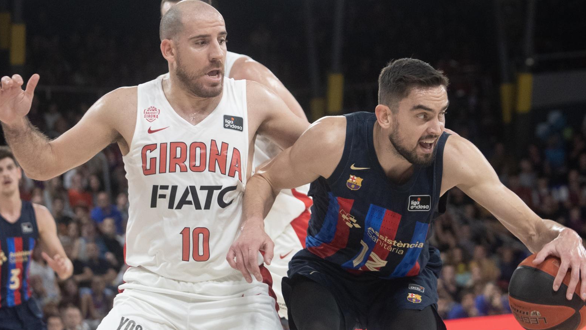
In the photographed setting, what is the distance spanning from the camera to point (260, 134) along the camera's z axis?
373 centimetres

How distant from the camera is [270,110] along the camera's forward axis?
363 centimetres

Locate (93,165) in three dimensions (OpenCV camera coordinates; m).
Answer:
(-3.21, 0.01, 10.54)

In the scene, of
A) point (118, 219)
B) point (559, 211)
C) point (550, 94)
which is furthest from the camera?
point (550, 94)

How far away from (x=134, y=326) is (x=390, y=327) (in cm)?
123

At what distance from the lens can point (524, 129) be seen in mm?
15403

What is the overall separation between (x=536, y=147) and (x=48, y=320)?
36.7 feet

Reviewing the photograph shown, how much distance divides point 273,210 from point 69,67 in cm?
1150

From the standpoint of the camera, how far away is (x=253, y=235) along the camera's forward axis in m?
3.04

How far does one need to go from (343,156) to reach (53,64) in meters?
12.5

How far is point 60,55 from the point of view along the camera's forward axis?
14780 mm

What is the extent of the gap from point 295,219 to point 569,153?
11.6 meters

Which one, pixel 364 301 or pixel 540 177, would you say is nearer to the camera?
pixel 364 301

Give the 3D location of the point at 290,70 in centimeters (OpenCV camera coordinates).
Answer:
(-7, -253, 1748)

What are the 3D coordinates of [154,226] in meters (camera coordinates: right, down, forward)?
(-0.70, 0.31, 3.32)

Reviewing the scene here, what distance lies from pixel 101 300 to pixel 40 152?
5493 mm

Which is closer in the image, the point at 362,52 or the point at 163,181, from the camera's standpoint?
the point at 163,181

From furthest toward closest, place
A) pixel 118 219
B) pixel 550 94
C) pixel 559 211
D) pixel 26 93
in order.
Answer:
pixel 550 94 → pixel 559 211 → pixel 118 219 → pixel 26 93

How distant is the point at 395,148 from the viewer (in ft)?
10.8

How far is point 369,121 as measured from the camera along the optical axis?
349 cm

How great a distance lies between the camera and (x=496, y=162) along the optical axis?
14352mm

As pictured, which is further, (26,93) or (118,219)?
(118,219)

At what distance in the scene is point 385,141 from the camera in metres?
3.35
